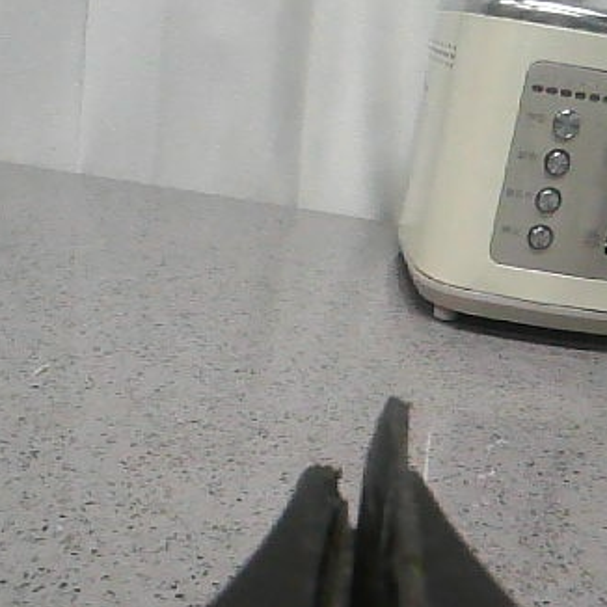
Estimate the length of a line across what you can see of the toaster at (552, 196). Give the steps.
Physical span ≈ 16.7 cm
Opposite edges: (531, 322), (585, 8)
Span in pixels = √((585 - 531)² + (322 - 8)²) = 319 px
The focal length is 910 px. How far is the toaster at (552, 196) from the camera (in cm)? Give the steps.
Distance from the camera = focal length × physical span / span in pixels = 910 × 16.7 / 319 = 47.6 cm
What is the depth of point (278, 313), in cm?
50.6
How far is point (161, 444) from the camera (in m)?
0.344
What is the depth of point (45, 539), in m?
0.279
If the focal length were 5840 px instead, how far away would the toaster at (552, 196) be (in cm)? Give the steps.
Distance from the camera = focal length × physical span / span in pixels = 5840 × 16.7 / 319 = 305.7 cm
